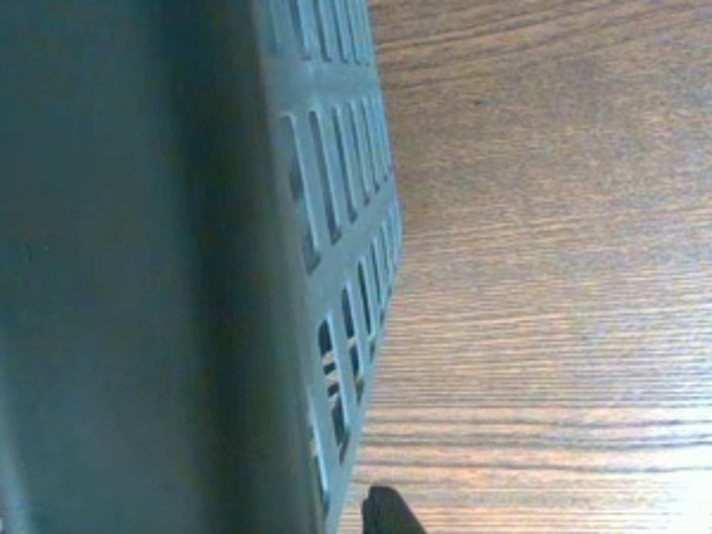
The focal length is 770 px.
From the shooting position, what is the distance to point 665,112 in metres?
0.287

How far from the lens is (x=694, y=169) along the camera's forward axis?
0.951ft

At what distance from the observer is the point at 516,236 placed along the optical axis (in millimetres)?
311

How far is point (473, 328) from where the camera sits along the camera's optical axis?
12.77 inches

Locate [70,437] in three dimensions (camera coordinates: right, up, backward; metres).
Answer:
(-0.022, -0.013, -0.058)

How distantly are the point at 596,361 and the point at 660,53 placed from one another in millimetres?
119

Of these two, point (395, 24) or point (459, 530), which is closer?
point (395, 24)

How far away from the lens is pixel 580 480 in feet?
1.086

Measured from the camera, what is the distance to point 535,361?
0.322 m

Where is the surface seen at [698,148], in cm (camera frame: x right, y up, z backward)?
(12.3, 4.3, -28.8)

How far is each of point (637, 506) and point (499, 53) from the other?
0.627ft

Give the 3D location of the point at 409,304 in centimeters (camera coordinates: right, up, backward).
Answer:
(2.1, -1.6, -32.8)

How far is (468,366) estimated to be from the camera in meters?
0.329

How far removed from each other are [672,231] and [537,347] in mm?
68

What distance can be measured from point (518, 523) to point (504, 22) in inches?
8.21

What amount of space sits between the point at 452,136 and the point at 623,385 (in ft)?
0.392

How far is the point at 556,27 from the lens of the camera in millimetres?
287

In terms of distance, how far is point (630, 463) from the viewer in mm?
324

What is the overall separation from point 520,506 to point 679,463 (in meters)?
0.066

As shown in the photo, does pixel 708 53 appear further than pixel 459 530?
No
